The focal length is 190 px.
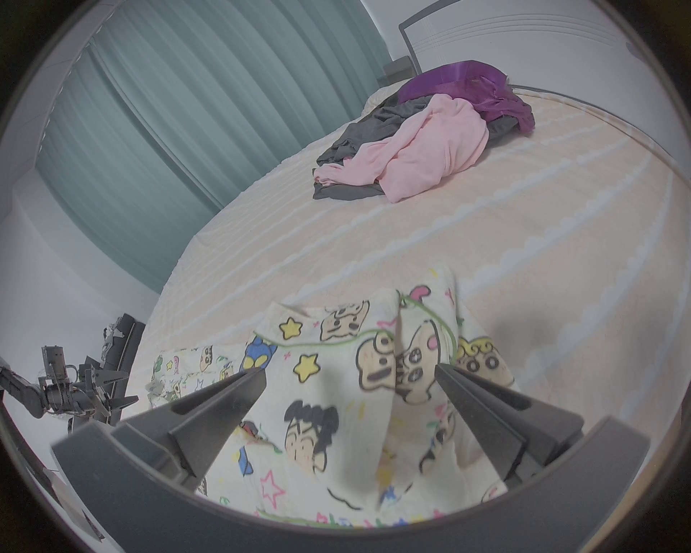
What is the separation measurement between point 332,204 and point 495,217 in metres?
0.252

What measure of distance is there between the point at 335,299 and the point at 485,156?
0.998ft

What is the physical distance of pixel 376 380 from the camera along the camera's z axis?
9.6 centimetres

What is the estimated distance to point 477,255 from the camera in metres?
0.144

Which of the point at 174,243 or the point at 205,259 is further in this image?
the point at 174,243

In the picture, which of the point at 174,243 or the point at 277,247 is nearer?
the point at 277,247

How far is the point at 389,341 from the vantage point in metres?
0.108

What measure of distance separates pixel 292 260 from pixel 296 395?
0.195m

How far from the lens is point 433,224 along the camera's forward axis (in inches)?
7.36

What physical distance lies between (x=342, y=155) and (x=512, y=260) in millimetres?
348

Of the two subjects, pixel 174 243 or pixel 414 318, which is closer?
pixel 414 318

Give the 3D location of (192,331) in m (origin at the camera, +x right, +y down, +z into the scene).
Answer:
(-0.325, 0.115, 0.319)

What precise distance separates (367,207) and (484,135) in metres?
0.213

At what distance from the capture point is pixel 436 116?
189 mm

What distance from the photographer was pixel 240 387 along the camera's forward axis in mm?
67

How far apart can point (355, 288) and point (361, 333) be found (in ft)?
0.236

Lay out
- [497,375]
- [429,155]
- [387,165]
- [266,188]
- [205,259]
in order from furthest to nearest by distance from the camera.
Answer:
[266,188] → [205,259] → [387,165] → [429,155] → [497,375]

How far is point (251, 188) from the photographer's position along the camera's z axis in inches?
38.05

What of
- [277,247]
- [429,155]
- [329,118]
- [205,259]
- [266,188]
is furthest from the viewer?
[329,118]

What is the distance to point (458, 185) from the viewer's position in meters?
0.202

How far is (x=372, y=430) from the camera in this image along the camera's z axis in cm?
8.2

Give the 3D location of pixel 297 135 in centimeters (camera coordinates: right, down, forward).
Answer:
(-34.4, -101.8, 111.7)

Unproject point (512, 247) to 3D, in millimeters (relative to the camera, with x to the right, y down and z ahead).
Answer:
(149, -26, 130)
